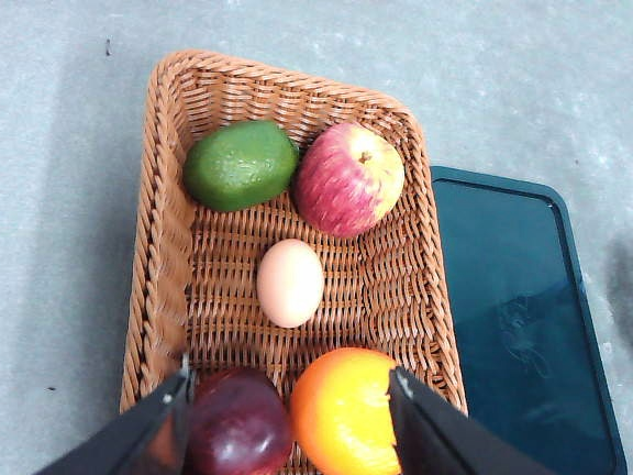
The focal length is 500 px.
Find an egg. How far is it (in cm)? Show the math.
Location: (289, 274)
Edge pixels: (290, 239), (290, 327)
Apparent size = 327 - 239 = 88 px
Actual size: about 5.7 cm
Depth = focal length * actual size / apparent size = 500 * 5.7 / 88 = 32.4 cm
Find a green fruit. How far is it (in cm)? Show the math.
Location: (241, 165)
Edge pixels: (189, 192), (291, 141)
Apparent size = sqrt((291 - 189)^2 + (192 - 141)^2) = 114 px
Actual size: about 7.5 cm
Depth = focal length * actual size / apparent size = 500 * 7.5 / 114 = 32.9 cm
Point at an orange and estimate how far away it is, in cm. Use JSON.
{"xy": [341, 415], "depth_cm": 27.3}
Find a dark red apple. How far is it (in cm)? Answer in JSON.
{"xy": [241, 440], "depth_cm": 24.8}
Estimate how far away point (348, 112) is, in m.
0.372
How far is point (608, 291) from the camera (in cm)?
47.4
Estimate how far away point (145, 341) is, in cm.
25.3
